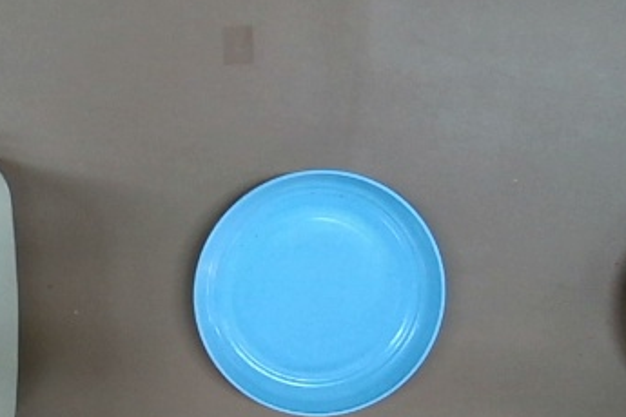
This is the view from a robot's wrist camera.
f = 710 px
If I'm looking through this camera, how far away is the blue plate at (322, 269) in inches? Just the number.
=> 22.4
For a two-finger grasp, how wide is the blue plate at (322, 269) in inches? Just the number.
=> 7.8
